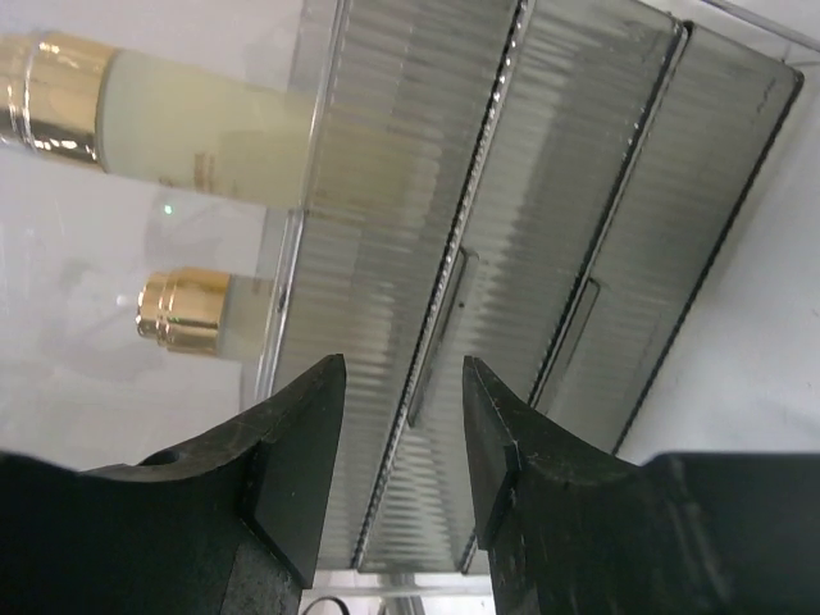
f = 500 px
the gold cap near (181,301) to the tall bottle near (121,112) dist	3 inches
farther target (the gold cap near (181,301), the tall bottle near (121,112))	the gold cap
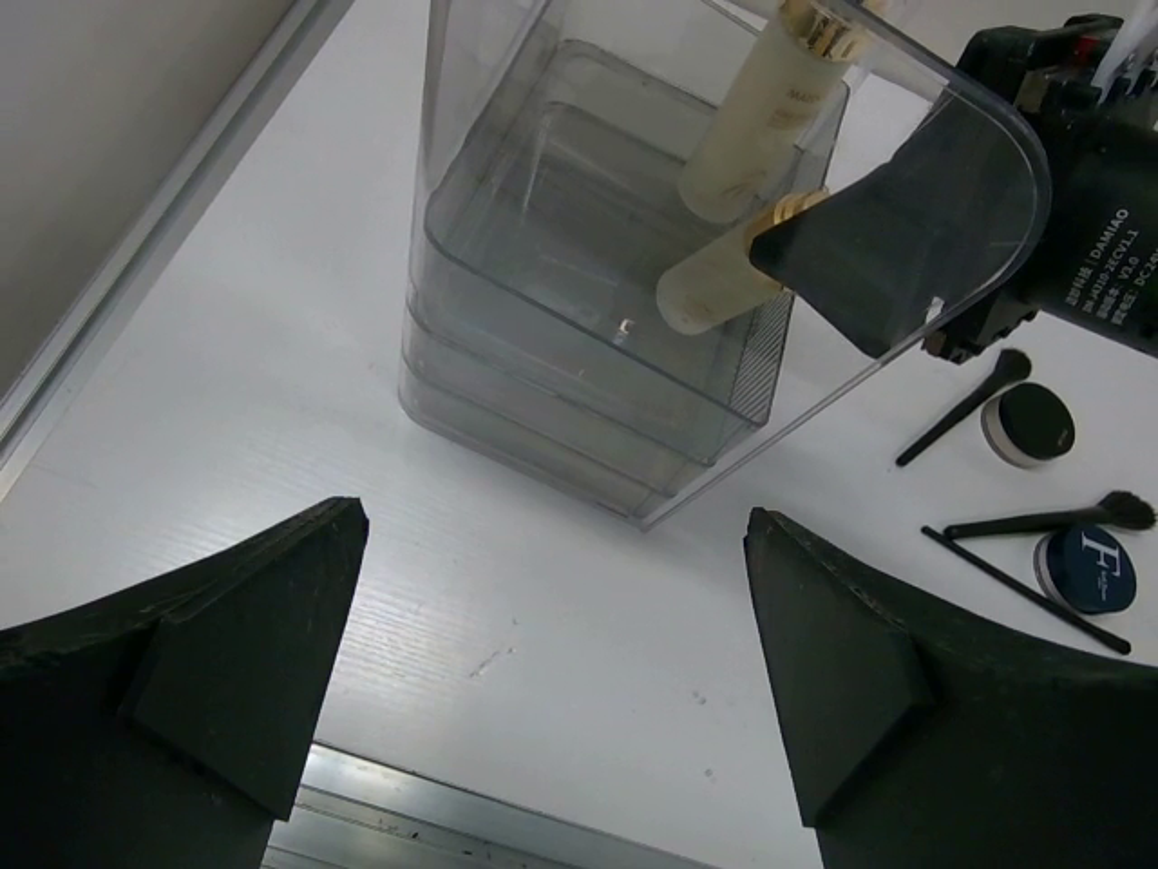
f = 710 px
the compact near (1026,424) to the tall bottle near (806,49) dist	15 inches
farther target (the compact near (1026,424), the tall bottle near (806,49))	the compact
